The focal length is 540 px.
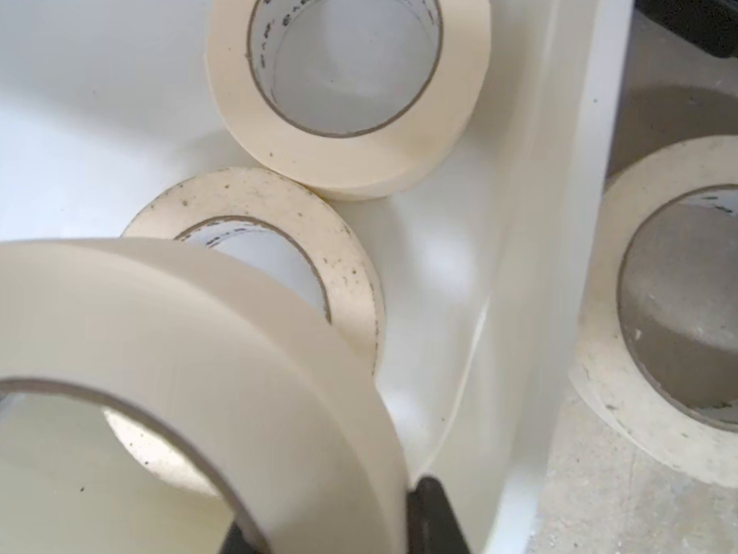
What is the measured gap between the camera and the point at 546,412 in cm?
15.0

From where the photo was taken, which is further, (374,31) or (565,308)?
(374,31)

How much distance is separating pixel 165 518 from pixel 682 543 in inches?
8.09

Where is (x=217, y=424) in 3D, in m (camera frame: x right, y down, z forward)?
(-0.021, 0.018, 0.076)

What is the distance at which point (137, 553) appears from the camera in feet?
0.68

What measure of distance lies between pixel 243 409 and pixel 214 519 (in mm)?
174

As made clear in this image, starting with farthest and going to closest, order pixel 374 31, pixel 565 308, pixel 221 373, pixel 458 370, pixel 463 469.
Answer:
1. pixel 374 31
2. pixel 458 370
3. pixel 463 469
4. pixel 565 308
5. pixel 221 373

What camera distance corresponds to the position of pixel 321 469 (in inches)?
3.00

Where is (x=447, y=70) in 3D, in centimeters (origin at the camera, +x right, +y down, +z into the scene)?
(3.1, -7.5, 20.6)

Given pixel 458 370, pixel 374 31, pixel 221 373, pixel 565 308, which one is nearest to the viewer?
pixel 221 373

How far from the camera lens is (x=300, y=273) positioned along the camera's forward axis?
0.802 feet

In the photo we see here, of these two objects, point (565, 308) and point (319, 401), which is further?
point (565, 308)

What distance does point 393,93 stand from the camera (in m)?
0.24

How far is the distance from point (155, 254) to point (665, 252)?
223 mm

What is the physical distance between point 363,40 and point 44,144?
16.6 cm

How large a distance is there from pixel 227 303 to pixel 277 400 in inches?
0.55

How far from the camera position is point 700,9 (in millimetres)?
206

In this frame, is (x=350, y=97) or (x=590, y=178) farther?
(x=350, y=97)

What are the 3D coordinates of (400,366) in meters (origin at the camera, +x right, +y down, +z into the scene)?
(0.013, 0.034, 0.240)

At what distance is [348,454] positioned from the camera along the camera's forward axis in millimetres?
76

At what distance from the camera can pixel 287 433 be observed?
2.98 inches

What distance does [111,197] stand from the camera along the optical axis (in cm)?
25.4

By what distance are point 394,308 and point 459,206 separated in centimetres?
5.0
